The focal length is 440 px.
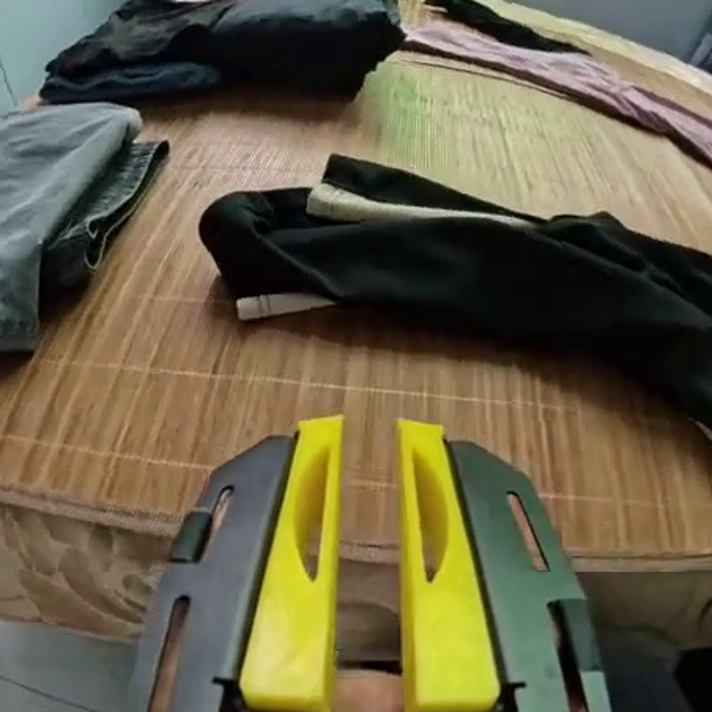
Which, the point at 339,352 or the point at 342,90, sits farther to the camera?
the point at 342,90

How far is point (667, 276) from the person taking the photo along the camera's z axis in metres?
0.392

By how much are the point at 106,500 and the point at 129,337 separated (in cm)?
13.9

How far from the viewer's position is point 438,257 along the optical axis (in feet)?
1.206

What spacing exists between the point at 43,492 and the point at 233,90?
63.9 centimetres

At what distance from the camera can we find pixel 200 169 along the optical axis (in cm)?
49.5

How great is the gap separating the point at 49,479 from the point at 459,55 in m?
0.933

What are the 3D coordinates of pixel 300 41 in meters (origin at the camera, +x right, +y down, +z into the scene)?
(-0.081, -0.462, 0.569)

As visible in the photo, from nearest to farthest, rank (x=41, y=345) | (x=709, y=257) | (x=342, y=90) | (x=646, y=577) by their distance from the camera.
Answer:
(x=646, y=577) → (x=41, y=345) → (x=709, y=257) → (x=342, y=90)

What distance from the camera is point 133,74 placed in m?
0.581

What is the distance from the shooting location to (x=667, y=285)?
0.378 meters

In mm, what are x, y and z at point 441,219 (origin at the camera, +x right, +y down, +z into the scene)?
(73, -119, 375)

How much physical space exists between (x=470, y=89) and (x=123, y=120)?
21.51 inches

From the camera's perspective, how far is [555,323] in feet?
1.142

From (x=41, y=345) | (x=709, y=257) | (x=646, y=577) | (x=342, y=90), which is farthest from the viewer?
(x=342, y=90)

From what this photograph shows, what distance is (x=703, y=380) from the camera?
0.316 meters

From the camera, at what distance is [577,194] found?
520 mm

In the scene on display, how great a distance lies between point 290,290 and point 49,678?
91.2 centimetres

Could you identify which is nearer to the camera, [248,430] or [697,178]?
[248,430]

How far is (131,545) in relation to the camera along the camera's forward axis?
260mm

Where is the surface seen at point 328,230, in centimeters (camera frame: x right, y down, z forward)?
(-2.4, -10.8, 37.9)

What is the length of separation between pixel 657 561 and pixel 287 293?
35.1 centimetres

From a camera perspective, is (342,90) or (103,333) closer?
(103,333)
